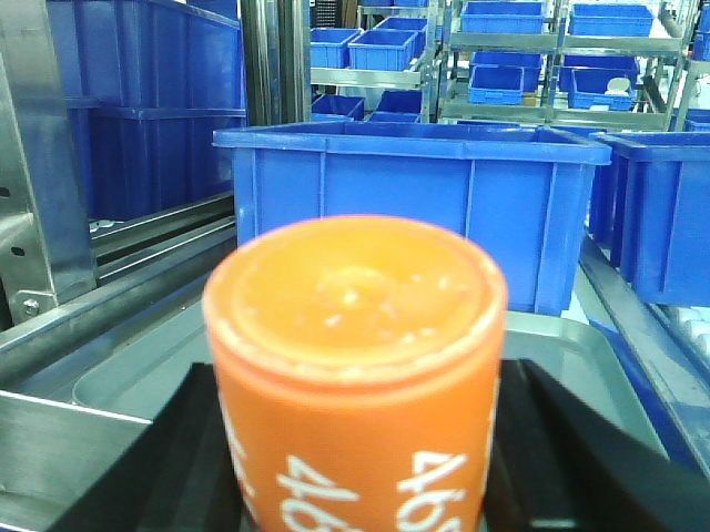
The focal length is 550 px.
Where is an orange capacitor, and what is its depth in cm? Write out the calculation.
Pixel: (355, 334)
Endpoints: (215, 373), (498, 373)
Apparent size = 498 − 215 = 283 px
Actual size ≈ 4.2 cm
Depth = focal length × actual size ÷ apparent size = 550 × 4.2 ÷ 283 = 8.2 cm
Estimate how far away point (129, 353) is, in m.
0.398
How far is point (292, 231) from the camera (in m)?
0.097
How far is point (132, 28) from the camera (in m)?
0.767
